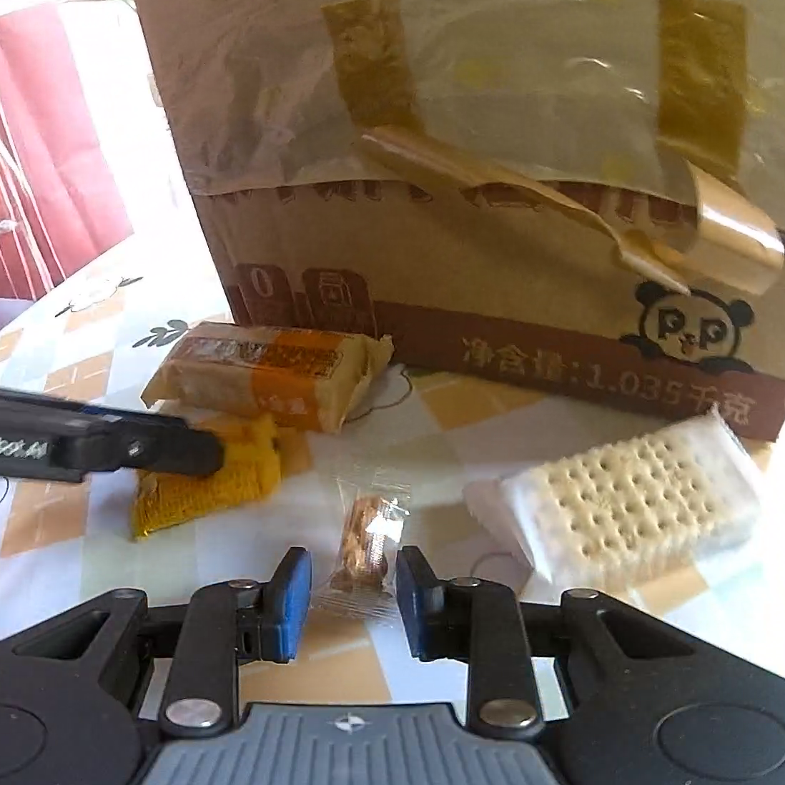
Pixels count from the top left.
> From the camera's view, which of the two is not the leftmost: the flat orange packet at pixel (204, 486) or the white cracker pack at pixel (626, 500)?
The white cracker pack
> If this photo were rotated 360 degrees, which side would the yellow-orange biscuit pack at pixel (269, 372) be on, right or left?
Left
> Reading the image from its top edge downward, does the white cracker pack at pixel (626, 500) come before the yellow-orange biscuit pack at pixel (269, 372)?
No
